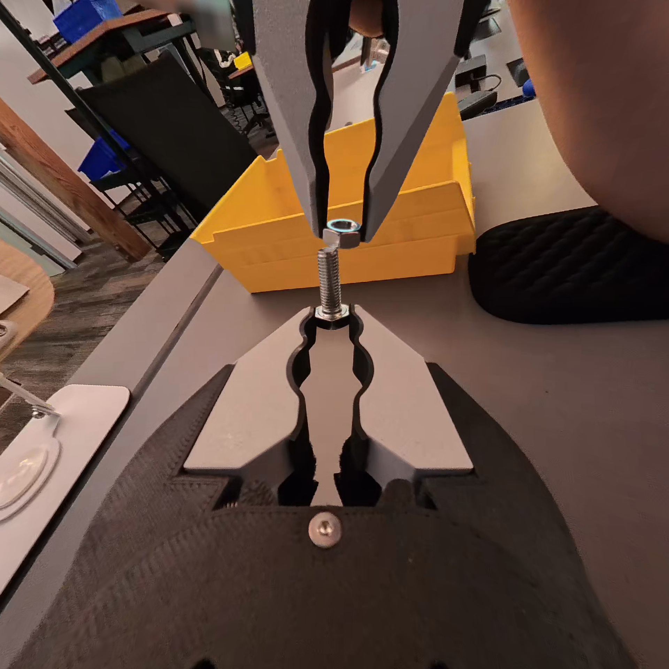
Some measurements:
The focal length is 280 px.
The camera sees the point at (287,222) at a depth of 0.269 meters.
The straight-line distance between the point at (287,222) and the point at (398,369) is 0.223 meters.
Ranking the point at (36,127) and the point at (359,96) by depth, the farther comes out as the point at (36,127).
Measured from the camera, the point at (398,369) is 0.092 meters away.
